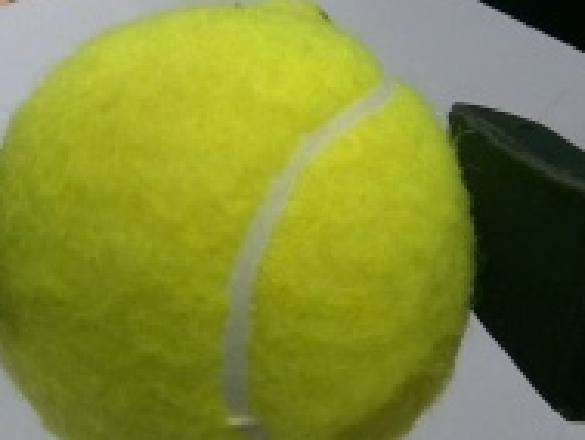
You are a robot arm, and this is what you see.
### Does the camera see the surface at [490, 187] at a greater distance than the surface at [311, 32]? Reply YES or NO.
YES.

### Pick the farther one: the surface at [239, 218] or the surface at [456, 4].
The surface at [456, 4].

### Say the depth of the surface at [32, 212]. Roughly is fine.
Approx. 6 cm.

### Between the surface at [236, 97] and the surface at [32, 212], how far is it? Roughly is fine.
Approx. 2 cm.

